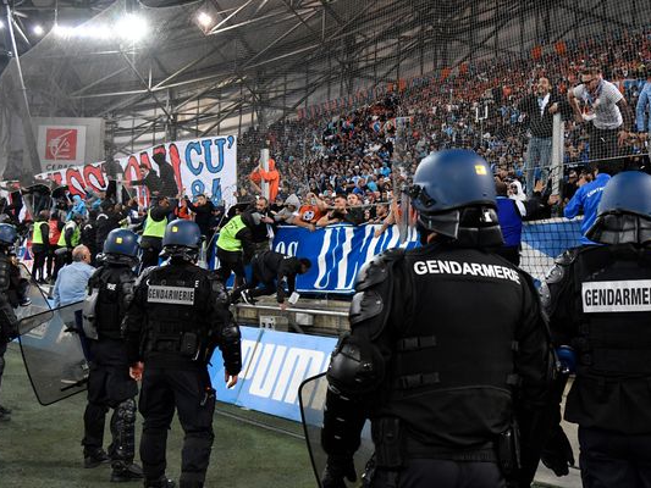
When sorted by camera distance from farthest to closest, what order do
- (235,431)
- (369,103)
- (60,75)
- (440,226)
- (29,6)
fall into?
(29,6) → (60,75) → (369,103) → (235,431) → (440,226)

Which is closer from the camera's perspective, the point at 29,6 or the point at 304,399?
the point at 304,399

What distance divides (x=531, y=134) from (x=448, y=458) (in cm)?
644

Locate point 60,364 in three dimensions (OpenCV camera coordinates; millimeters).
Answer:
(-2431, 1103, 6550)

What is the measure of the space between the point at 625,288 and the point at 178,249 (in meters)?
3.06

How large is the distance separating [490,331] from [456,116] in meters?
7.54

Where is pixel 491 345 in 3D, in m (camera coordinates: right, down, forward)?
(0.54, 0.33, 2.32)

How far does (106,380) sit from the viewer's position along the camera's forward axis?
588cm

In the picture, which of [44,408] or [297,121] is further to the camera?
[297,121]

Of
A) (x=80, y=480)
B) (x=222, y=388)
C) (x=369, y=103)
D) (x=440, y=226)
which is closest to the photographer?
(x=440, y=226)

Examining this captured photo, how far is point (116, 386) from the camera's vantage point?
19.0 feet

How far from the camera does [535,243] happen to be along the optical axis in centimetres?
746

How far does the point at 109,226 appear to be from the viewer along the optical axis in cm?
1397

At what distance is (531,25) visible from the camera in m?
11.1

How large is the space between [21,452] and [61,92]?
15.7m

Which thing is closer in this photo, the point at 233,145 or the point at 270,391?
the point at 270,391

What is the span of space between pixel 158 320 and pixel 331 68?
1102 cm

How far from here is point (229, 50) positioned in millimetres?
16780

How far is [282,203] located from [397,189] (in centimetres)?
330

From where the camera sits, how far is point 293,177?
43.2 feet

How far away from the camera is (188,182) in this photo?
12.8 m

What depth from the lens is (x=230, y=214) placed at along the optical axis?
1164 cm

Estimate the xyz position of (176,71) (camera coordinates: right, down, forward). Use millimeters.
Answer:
(-3878, -4498, 18571)
